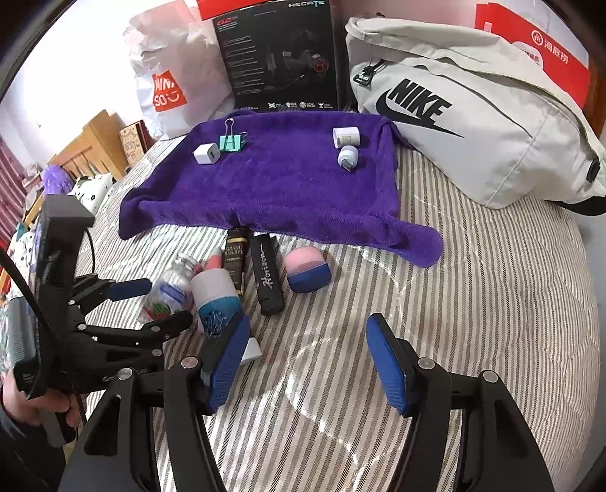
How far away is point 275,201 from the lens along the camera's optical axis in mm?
254

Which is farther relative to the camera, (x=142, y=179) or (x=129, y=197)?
(x=142, y=179)

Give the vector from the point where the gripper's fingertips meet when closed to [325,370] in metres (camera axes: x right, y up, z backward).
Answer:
(0.013, -0.050, -0.034)

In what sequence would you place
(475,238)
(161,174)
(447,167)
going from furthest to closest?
1. (161,174)
2. (447,167)
3. (475,238)

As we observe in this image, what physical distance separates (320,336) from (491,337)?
156mm

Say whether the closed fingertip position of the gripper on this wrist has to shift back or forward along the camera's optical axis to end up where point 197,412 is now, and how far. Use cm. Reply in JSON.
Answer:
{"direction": "back", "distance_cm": 7.5}

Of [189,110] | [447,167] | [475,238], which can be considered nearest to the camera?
[475,238]

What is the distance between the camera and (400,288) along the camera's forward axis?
19.0 cm

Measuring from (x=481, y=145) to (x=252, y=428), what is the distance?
0.339 meters

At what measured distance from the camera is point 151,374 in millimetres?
67

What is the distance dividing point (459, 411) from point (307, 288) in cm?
17.1

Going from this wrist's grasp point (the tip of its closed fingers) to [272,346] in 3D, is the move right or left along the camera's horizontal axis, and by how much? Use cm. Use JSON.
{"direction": "left", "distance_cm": 3.0}

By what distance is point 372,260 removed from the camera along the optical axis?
207mm

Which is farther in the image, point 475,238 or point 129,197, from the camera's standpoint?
point 129,197

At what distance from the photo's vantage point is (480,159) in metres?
0.185

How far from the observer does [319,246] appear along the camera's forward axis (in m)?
0.222

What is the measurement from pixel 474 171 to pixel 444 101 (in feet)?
0.290

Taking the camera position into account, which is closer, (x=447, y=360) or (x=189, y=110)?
(x=447, y=360)

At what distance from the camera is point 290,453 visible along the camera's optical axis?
129 millimetres

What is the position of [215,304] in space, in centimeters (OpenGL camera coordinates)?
(-6.7, -3.5, -15.8)

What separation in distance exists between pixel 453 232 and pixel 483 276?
5.7 cm

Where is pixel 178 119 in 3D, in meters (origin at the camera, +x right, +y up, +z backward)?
(-0.265, 0.281, -0.360)

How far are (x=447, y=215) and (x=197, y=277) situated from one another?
258 millimetres

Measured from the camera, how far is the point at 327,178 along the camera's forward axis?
264 millimetres

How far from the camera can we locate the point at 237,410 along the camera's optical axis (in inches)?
5.91

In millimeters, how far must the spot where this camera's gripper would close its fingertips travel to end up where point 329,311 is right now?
62

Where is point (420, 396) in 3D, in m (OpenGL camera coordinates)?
(0.037, -0.046, -0.060)
